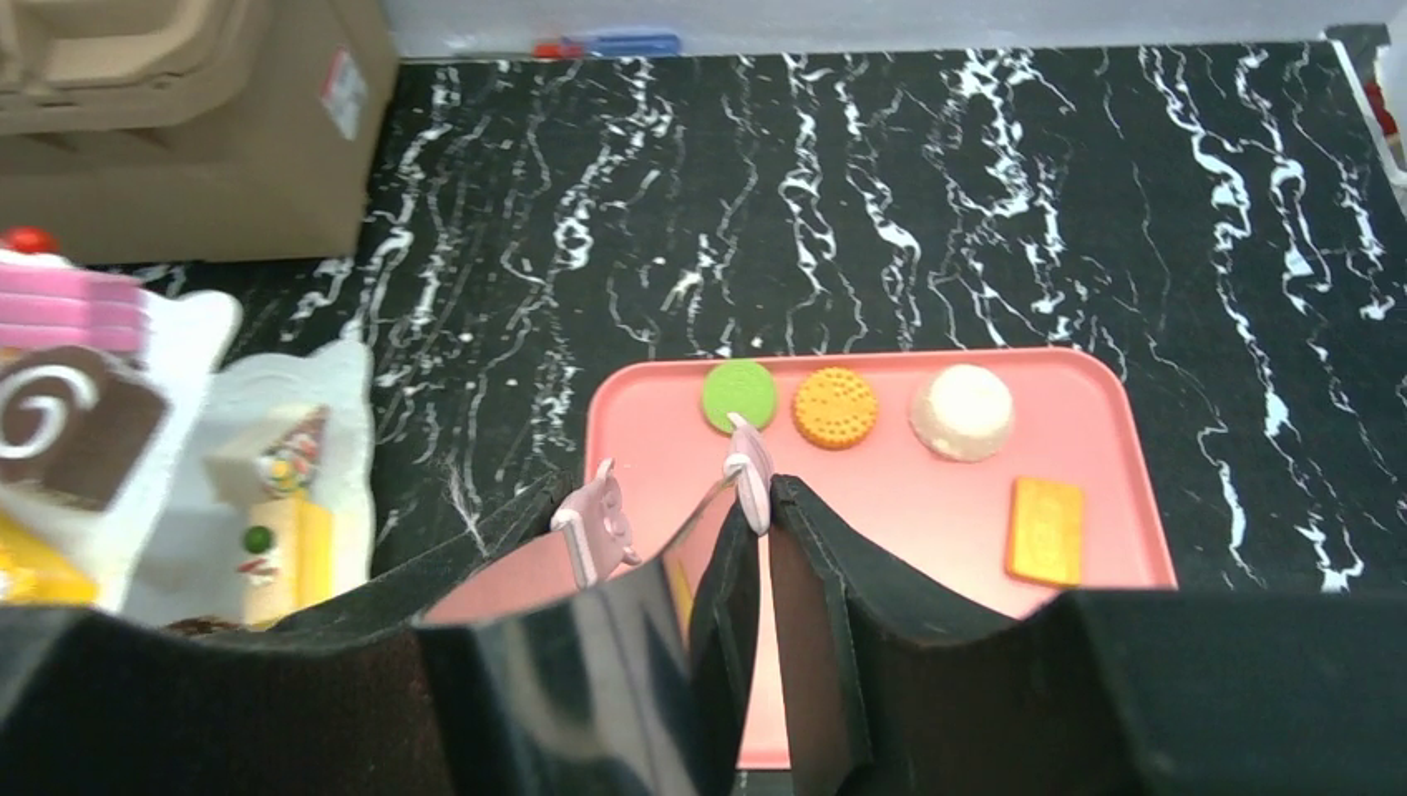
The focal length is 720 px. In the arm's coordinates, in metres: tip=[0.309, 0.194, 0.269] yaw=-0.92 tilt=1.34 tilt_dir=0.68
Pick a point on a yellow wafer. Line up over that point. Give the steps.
Yellow wafer: at (1044, 531)
Where the gripper would land: (741, 654)
Error right in the image: about 0.163 m
Error up in the image: about 0.056 m
Image right, in the arm's axes = (cos(yaw), sin(yaw)) = (cos(-0.92), sin(-0.92)) = (0.606, -0.796)
Image up, in the arm's axes = (-sin(yaw), cos(yaw)) = (0.796, 0.606)
Move = error right * image right + error up * image up = 0.163 * (0.606, -0.796) + 0.056 * (0.796, 0.606) = (0.143, -0.096) m
New position = tip + move = (0.309, 0.194) + (0.143, -0.096) = (0.452, 0.098) m
Length of the move = sqrt(0.143^2 + (-0.096)^2) = 0.172 m
Lined up already (within 0.02 m)? 0.172 >= 0.02, so no
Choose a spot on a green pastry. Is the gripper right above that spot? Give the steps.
Green pastry: at (737, 395)
Where the gripper would land: (741, 654)
Error right in the image: about 0.004 m
Error up in the image: about 0.140 m
Image right, in the arm's axes = (cos(yaw), sin(yaw)) = (cos(-0.92), sin(-0.92)) = (0.606, -0.796)
Image up, in the arm's axes = (-sin(yaw), cos(yaw)) = (0.796, 0.606)
Move = error right * image right + error up * image up = 0.004 * (0.606, -0.796) + 0.140 * (0.796, 0.606) = (0.114, 0.082) m
New position = tip + move = (0.309, 0.194) + (0.114, 0.082) = (0.423, 0.276) m
Length of the move = sqrt(0.114^2 + 0.082^2) = 0.140 m
Lined up (within 0.02 m)? 0.140 >= 0.02, so no
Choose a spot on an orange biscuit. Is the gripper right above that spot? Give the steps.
Orange biscuit: at (835, 408)
Where the gripper would land: (741, 654)
Error right in the image: about 0.059 m
Error up in the image: about 0.131 m
Image right, in the arm's axes = (cos(yaw), sin(yaw)) = (cos(-0.92), sin(-0.92)) = (0.606, -0.796)
Image up, in the arm's axes = (-sin(yaw), cos(yaw)) = (0.796, 0.606)
Move = error right * image right + error up * image up = 0.059 * (0.606, -0.796) + 0.131 * (0.796, 0.606) = (0.140, 0.032) m
New position = tip + move = (0.309, 0.194) + (0.140, 0.032) = (0.449, 0.226) m
Length of the move = sqrt(0.140^2 + 0.032^2) = 0.144 m
Lined up (within 0.02 m)? 0.144 >= 0.02, so no
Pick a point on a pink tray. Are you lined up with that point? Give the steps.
Pink tray: at (928, 498)
Where the gripper would land: (741, 654)
Error right in the image: about 0.106 m
Error up in the image: about 0.079 m
Image right, in the arm's axes = (cos(yaw), sin(yaw)) = (cos(-0.92), sin(-0.92)) = (0.606, -0.796)
Image up, in the arm's axes = (-sin(yaw), cos(yaw)) = (0.796, 0.606)
Move = error right * image right + error up * image up = 0.106 * (0.606, -0.796) + 0.079 * (0.796, 0.606) = (0.127, -0.037) m
New position = tip + move = (0.309, 0.194) + (0.127, -0.037) = (0.436, 0.157) m
Length of the move = sqrt(0.127^2 + (-0.037)^2) = 0.132 m
Lined up (within 0.02 m)? 0.132 >= 0.02, so no
